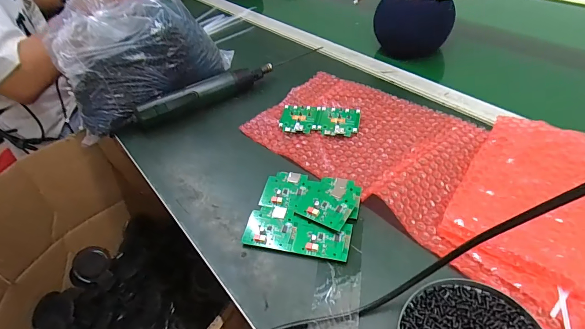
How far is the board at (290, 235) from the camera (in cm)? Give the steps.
Edge pixels: (246, 224), (349, 243)
Physical size ≈ 11.7 cm
Apparent size = √((349 − 246)² + (243 − 224)²) = 105 px
Focal length ≈ 340 px
Depth = focal length × physical size / apparent size = 340 × 11.7 / 105 = 37.9 cm
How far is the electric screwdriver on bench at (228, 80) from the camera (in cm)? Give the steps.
Edge pixels: (135, 116), (322, 47)
Physical size ≈ 33.8 cm
Apparent size = √((322 − 135)² + (116 − 47)²) = 199 px
Depth = focal length × physical size / apparent size = 340 × 33.8 / 199 = 57.7 cm
